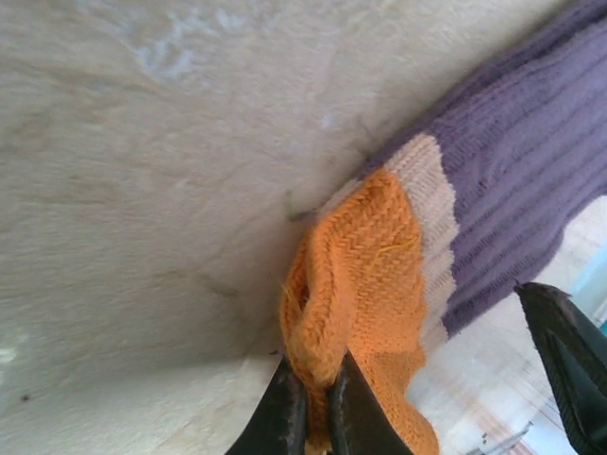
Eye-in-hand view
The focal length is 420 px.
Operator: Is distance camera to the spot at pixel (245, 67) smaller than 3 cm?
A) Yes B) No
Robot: B)
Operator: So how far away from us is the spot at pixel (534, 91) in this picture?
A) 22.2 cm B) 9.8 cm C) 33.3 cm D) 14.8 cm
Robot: B)
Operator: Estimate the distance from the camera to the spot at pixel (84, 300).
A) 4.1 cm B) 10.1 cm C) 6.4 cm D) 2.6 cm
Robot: C)
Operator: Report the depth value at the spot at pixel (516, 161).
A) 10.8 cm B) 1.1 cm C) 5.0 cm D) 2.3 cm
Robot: A)
